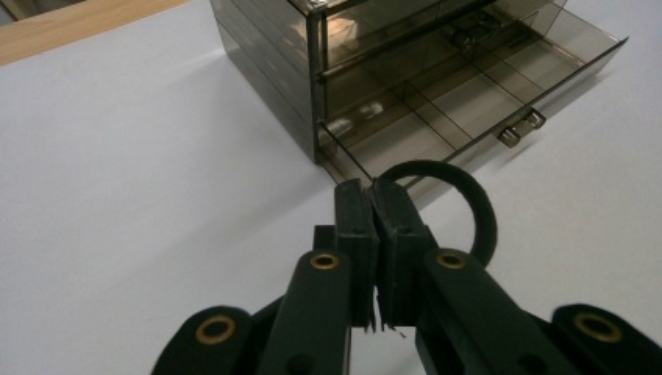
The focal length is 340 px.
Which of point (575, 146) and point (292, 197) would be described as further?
point (575, 146)

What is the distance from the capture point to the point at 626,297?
17.9 cm

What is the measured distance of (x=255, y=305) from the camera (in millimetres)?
174

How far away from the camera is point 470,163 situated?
0.221 m

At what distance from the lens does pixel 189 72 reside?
262 millimetres

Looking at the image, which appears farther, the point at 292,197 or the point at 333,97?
the point at 292,197

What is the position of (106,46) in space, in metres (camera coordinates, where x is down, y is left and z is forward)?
(-0.117, 0.185, 0.277)

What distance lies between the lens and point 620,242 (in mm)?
194

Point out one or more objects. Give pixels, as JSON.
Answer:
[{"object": "black hair tie", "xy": [459, 197]}]

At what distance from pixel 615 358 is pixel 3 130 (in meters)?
0.329

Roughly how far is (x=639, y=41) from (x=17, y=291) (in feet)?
1.551

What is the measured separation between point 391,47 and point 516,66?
0.485 ft

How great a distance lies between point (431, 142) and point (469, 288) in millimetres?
176

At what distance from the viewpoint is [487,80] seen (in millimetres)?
257

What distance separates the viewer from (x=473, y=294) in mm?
61

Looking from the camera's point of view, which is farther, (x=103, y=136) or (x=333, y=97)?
(x=103, y=136)

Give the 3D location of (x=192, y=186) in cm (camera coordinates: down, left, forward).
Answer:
(-0.1, 8.6, 21.0)

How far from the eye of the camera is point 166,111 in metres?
0.241
